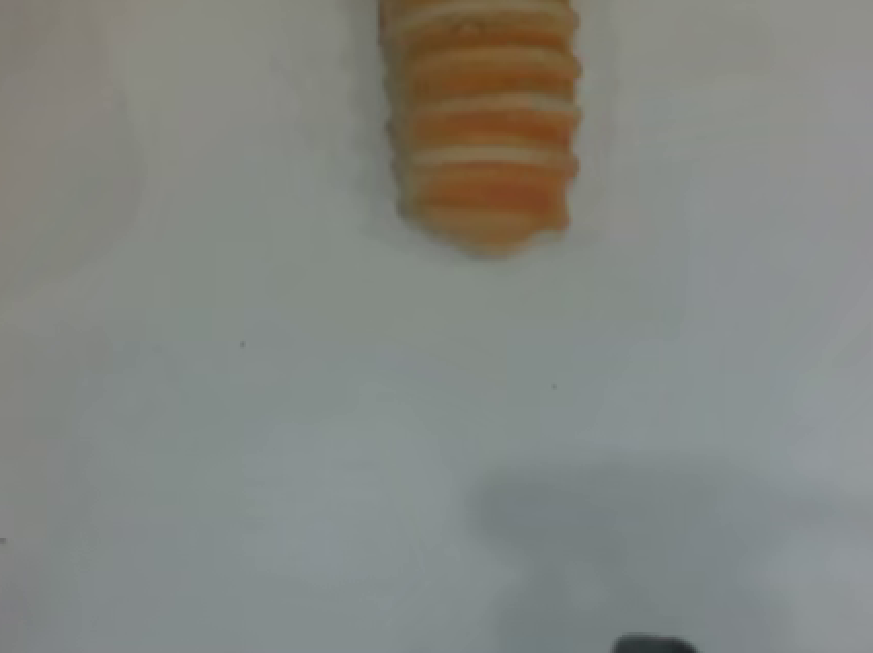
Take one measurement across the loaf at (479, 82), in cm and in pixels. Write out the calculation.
True size ~ 6.1 cm
Endpoints: (386, 85), (575, 80)
Size in the image = sqrt((575 - 386)**2 + (85 - 80)**2) = 189 px
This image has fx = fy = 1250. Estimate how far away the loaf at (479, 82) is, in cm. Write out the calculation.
Distance = focal length * true size / size in the image = 1250 * 6.1 / 189 = 40.3 cm
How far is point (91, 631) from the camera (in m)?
0.421
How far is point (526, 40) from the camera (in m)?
0.398
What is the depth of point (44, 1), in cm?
43.9
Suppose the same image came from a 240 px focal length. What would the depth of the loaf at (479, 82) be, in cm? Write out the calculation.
Distance = focal length * true size / size in the image = 240 * 6.1 / 189 = 7.7 cm
